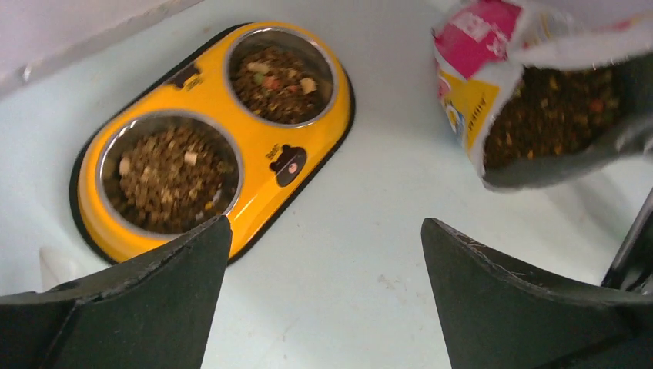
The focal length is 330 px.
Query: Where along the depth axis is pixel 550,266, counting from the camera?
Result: 49.4 centimetres
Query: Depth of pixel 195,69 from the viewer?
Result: 37.2 centimetres
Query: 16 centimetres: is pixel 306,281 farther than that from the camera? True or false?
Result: true
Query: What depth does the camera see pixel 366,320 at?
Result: 39.9 centimetres
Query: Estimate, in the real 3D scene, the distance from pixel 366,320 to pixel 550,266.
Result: 30.6 centimetres
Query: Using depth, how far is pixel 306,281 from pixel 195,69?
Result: 27.6 centimetres
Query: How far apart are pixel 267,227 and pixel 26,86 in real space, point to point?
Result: 31.0 centimetres
